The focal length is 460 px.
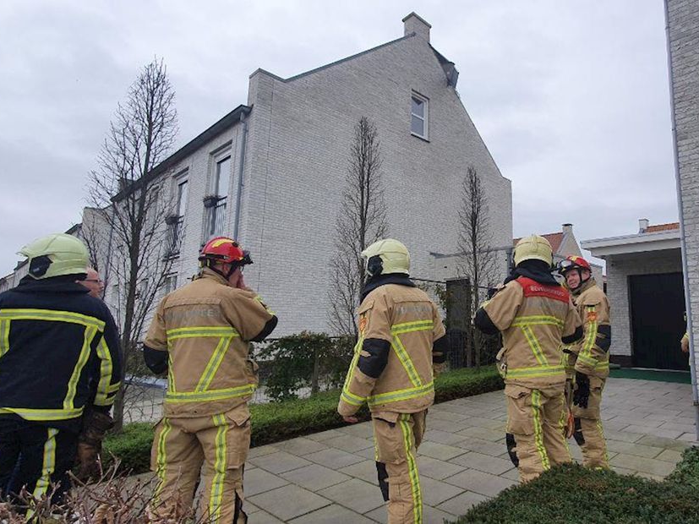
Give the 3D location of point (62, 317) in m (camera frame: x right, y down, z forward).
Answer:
(-1.61, 0.31, 2.64)

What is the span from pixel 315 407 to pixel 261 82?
8.10 meters

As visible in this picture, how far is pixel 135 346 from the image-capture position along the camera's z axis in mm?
6302

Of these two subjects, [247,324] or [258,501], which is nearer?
[247,324]

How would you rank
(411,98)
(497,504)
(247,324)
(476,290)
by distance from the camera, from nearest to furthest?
1. (497,504)
2. (247,324)
3. (476,290)
4. (411,98)

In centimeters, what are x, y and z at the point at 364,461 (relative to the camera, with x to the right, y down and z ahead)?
(17, 224, 520)

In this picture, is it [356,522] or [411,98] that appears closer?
[356,522]

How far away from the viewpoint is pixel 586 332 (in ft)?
15.5

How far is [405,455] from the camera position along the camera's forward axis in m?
3.10

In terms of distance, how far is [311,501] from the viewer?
13.6ft

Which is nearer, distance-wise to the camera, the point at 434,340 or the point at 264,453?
the point at 434,340

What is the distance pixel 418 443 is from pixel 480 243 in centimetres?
1164

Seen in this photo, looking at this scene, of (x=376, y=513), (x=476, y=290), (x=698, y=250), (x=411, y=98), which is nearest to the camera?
(x=376, y=513)

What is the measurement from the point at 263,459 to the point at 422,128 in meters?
12.6

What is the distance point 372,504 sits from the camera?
4.04 m

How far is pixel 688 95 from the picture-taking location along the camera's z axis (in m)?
5.67

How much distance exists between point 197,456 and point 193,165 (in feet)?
41.4

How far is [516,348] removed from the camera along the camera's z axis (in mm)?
3745

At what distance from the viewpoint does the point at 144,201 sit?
6109 mm

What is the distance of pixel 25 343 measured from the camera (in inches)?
101

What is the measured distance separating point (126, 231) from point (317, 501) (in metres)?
4.22

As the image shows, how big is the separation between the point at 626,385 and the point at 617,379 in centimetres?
115

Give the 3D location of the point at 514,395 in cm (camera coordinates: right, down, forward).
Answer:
(130, 105, 363)
